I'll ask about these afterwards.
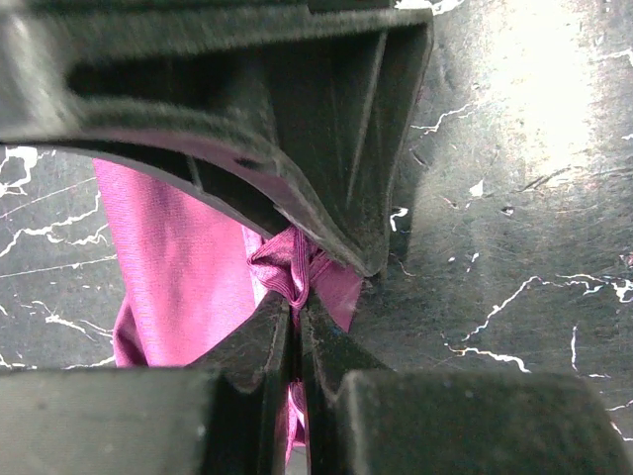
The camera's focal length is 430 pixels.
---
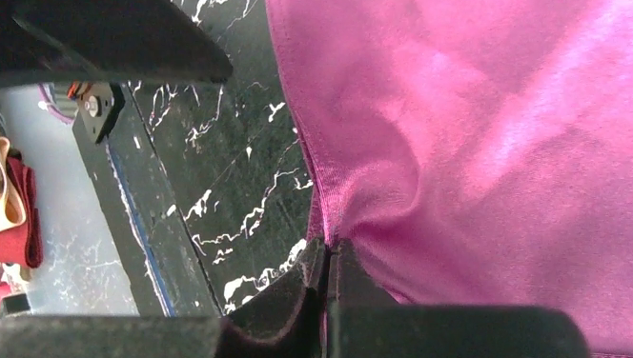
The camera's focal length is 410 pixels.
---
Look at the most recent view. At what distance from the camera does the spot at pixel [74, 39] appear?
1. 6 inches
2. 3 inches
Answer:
1
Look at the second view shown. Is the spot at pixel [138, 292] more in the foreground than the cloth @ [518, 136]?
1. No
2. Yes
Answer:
1
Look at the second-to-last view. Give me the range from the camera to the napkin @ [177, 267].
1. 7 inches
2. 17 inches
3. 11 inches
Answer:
1
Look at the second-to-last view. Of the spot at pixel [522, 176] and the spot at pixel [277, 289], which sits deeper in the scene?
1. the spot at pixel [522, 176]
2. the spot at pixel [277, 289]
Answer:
1
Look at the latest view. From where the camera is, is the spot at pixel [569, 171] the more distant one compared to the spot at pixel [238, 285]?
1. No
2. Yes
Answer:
1
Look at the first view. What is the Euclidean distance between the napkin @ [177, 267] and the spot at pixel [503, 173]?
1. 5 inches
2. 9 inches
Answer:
1
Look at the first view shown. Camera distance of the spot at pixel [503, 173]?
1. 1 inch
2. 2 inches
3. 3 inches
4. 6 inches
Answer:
4
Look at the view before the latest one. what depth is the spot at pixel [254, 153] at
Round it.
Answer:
3 inches
